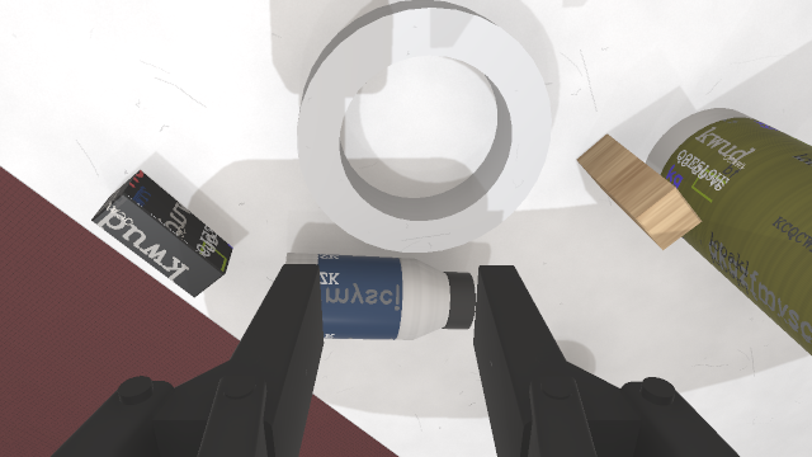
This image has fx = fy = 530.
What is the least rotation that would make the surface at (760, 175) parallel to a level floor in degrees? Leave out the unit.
90

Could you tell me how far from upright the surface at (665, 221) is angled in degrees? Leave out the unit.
90

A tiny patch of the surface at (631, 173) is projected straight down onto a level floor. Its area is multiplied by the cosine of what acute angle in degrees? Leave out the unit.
90

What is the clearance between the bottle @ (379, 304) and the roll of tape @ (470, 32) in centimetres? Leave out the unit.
0.9

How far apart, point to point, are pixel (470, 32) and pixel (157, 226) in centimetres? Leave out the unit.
15.7

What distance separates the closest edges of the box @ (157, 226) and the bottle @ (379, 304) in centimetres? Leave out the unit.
2.8

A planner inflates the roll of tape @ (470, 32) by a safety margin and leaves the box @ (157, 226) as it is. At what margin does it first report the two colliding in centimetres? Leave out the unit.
5.7

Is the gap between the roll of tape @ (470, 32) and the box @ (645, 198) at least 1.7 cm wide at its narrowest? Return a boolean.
True

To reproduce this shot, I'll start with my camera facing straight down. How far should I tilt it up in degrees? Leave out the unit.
31

